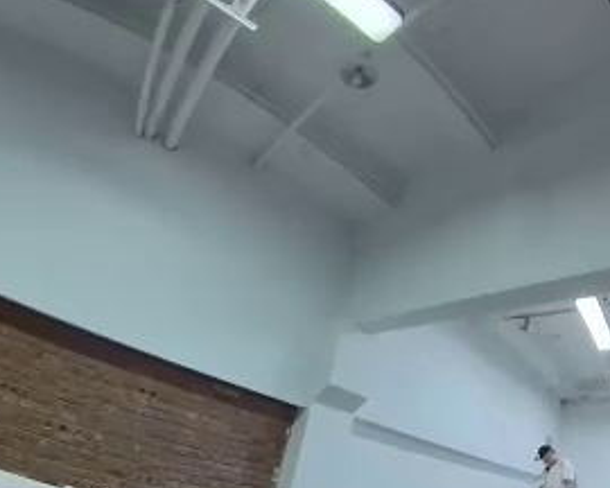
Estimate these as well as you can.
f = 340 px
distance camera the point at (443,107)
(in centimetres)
224.2
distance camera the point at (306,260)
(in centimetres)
277.4
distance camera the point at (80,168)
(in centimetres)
205.2
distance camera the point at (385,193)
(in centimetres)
282.5
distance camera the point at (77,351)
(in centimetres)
177.7
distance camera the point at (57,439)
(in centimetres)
150.9
